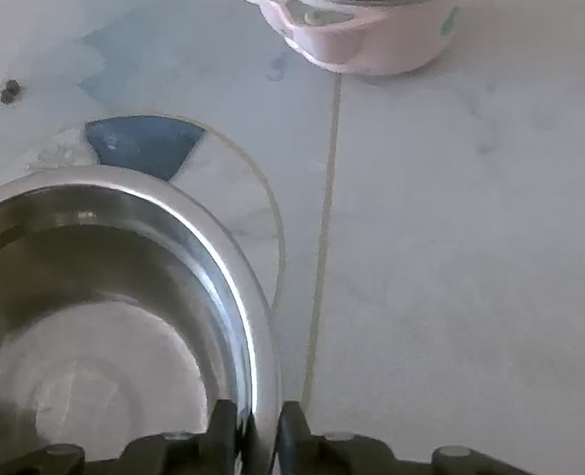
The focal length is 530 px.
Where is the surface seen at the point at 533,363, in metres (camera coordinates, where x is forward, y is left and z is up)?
(0.237, -0.118, -0.059)

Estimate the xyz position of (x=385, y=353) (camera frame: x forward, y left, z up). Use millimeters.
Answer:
(249, -45, -55)

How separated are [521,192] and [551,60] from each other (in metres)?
0.136

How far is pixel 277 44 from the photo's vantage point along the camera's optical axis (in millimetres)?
384

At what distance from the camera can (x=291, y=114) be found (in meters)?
0.341

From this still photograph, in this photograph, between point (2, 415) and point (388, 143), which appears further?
point (388, 143)

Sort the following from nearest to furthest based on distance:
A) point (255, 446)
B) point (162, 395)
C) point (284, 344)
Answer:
point (255, 446) < point (162, 395) < point (284, 344)

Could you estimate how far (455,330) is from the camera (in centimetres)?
25.1

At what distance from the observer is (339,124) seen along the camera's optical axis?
332 millimetres

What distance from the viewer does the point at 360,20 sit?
0.933 ft

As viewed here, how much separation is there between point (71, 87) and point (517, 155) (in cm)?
33.0

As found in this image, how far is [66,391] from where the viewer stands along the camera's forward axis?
0.613 ft

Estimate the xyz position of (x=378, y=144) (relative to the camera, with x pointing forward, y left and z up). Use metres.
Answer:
(0.319, -0.052, 0.057)

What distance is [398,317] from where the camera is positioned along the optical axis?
25.8 cm

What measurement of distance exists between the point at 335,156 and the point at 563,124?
0.155 m

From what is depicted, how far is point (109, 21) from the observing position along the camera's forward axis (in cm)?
43.7

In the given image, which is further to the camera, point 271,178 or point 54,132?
point 54,132

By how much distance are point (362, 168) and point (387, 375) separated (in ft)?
0.411

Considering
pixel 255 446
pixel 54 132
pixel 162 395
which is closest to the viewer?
pixel 255 446

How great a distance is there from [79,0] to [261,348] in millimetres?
472

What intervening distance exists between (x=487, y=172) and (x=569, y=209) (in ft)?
0.177

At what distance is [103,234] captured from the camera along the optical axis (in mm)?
190

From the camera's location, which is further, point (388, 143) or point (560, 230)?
point (388, 143)
